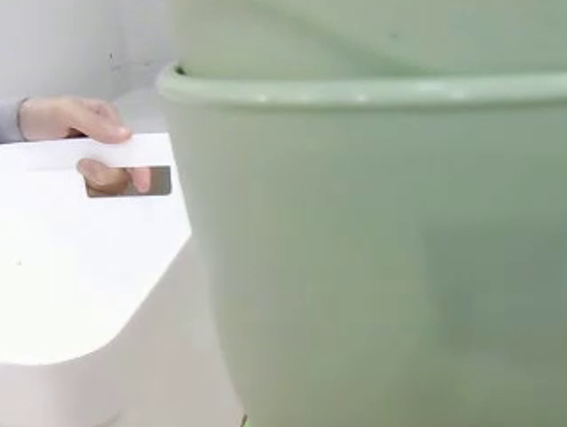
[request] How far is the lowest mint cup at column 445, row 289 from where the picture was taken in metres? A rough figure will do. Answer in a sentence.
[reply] The distance from the camera to the lowest mint cup at column 445, row 289 is 0.07 meters.
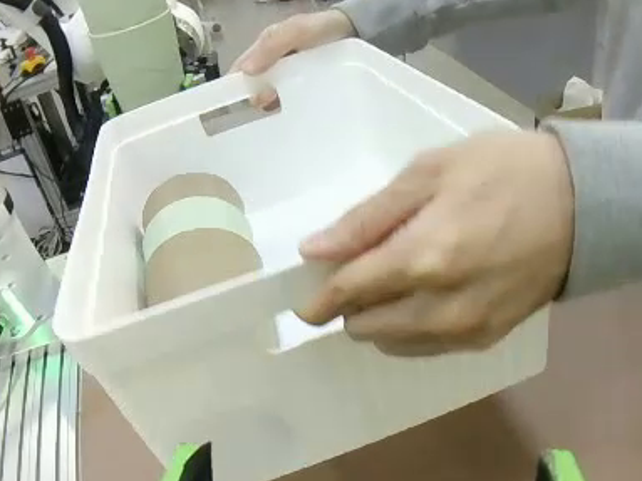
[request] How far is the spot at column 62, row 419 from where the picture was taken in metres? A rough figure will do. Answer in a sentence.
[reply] The distance from the camera to the spot at column 62, row 419 is 0.76 meters.
